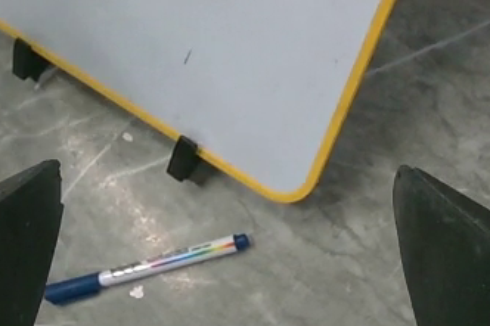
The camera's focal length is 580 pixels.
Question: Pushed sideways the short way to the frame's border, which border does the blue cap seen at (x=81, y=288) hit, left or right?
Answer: Left.

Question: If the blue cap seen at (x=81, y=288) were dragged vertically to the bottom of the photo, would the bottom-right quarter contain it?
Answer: No.

